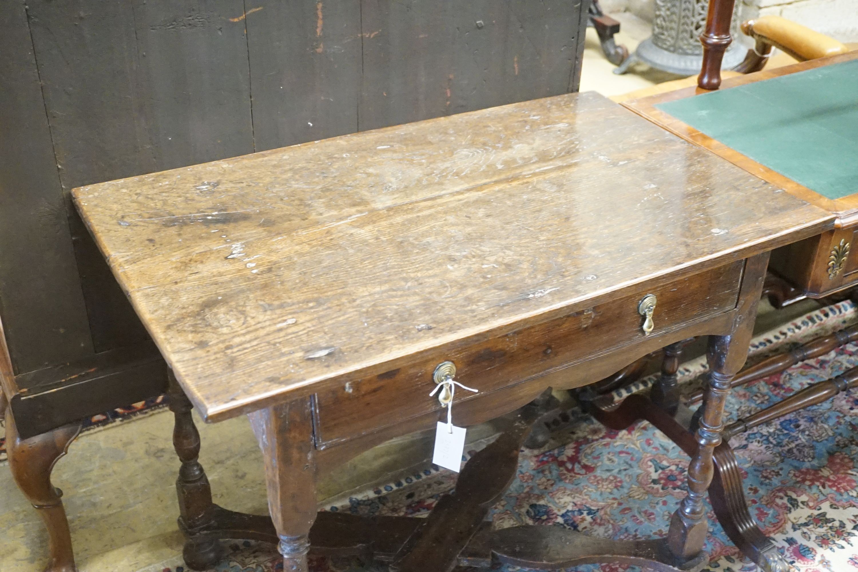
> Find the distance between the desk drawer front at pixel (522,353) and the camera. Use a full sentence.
Seen from the camera, the desk drawer front at pixel (522,353) lies at a depth of 1.61 metres.
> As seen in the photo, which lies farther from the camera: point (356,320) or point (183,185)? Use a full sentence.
In this photo, of point (356,320) and point (183,185), the more distant one is point (183,185).
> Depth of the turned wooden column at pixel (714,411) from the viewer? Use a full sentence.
The range from the camera to the turned wooden column at pixel (714,411) is 1.90 metres.
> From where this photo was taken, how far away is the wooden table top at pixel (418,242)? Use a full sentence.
The camera sees the wooden table top at pixel (418,242) at a depth of 1.65 metres.
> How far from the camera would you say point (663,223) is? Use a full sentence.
The distance between the lens and point (663,223) is 1.69 metres.
